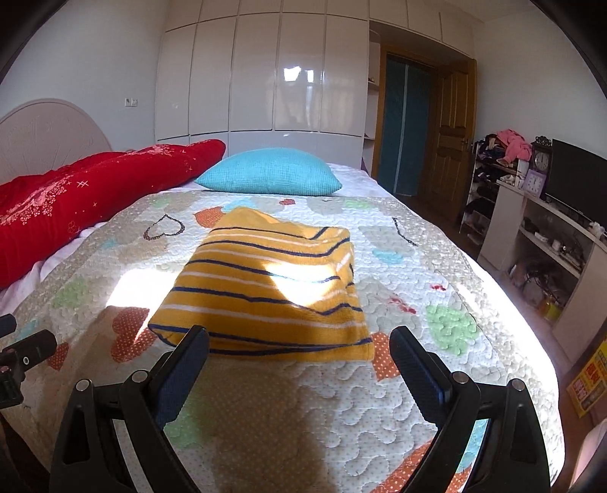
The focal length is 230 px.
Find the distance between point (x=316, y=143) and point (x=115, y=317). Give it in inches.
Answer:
85.6 inches
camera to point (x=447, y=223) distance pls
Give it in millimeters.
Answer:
2276 millimeters
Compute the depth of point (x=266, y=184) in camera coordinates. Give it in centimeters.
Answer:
65.2 centimeters
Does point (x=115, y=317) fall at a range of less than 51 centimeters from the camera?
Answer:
Yes
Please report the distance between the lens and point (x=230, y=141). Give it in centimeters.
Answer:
198.1 centimeters
